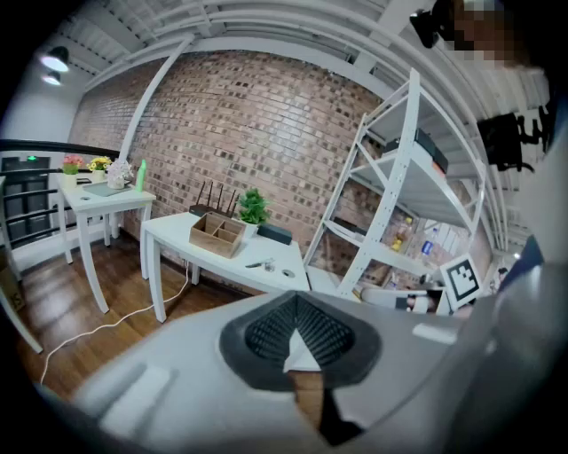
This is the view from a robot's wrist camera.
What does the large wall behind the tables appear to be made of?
The wall appears to be made of brick.

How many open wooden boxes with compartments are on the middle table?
One wooden box

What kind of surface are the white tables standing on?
The tables are standing on a brown, wood-look floor.

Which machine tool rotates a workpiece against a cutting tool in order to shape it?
A lathe

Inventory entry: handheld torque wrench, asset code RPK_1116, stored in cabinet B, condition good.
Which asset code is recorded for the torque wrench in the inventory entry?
RPK_1116

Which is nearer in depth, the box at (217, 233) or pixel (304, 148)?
box at (217, 233)

